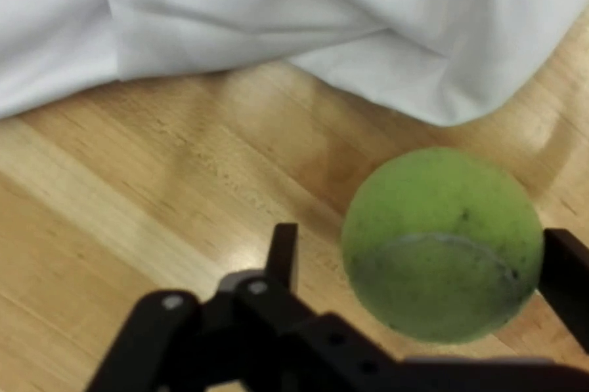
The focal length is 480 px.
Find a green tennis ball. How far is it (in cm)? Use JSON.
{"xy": [442, 230], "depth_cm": 12.6}
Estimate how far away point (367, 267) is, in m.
0.139
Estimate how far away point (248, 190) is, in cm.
19.9
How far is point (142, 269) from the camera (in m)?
0.215
